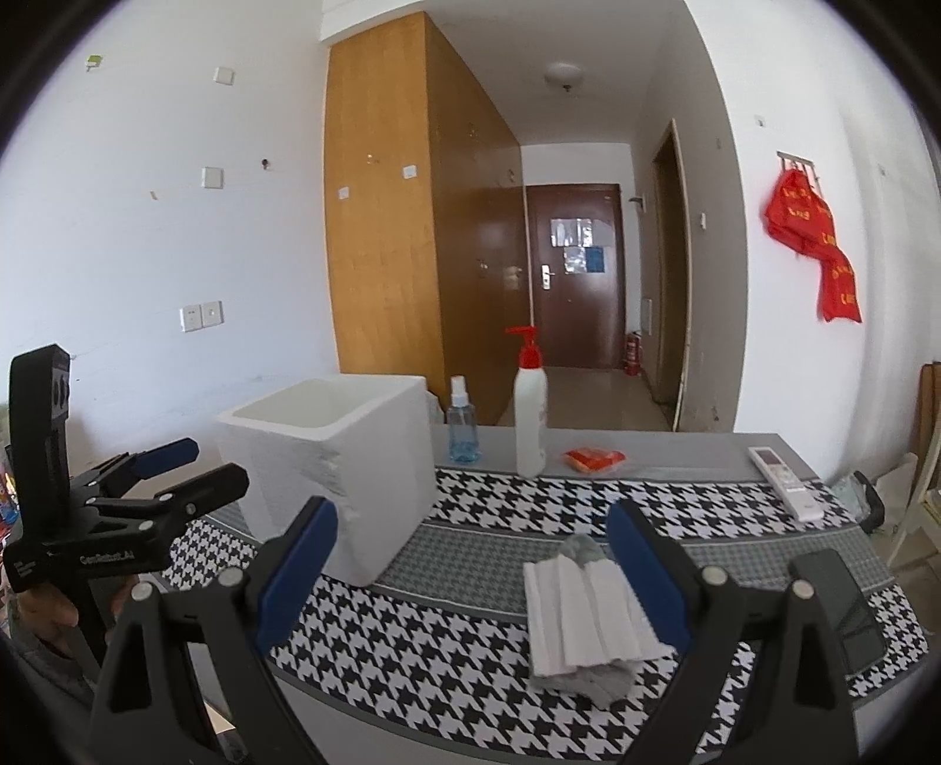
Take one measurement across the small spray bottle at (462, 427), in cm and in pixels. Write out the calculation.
Physical span ≈ 13.1 cm
Opposite edges: (459, 376), (465, 463)
Span in pixels = sqrt((465 - 459)^2 + (463 - 376)^2) = 87 px
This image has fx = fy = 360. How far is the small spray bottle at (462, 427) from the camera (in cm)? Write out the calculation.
Distance = focal length * physical span / span in pixels = 360 * 13.1 / 87 = 54.2 cm
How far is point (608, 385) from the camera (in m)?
3.25
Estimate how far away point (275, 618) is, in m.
0.06
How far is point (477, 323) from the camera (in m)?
2.06
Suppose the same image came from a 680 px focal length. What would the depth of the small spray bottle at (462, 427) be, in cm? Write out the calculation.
Distance = focal length * physical span / span in pixels = 680 * 13.1 / 87 = 102.4 cm
